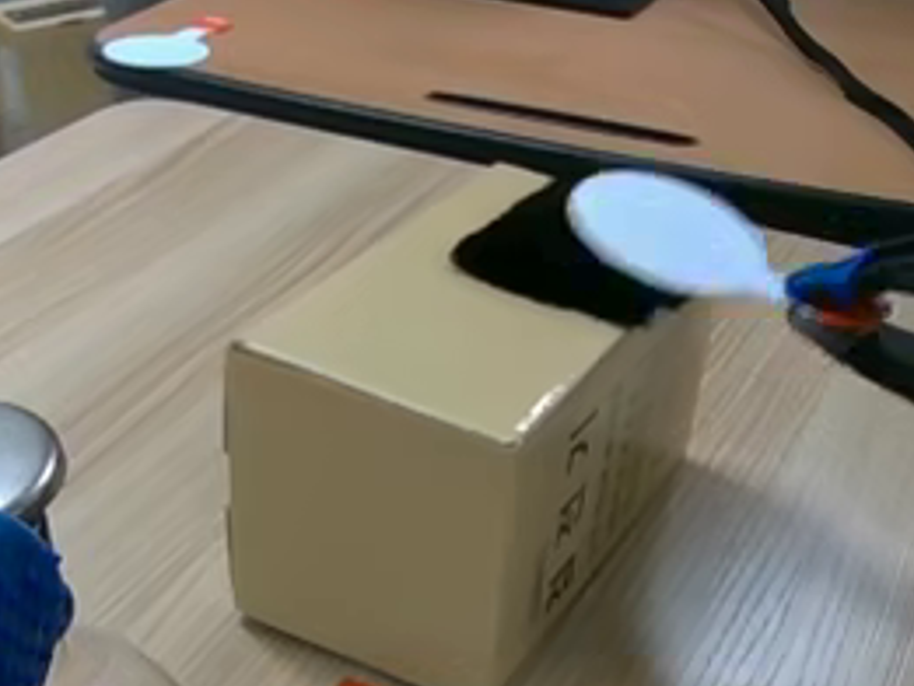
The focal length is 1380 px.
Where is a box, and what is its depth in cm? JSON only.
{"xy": [442, 442], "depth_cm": 39.0}
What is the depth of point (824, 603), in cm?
49.4
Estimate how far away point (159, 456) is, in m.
0.546
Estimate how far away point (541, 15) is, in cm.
103.8
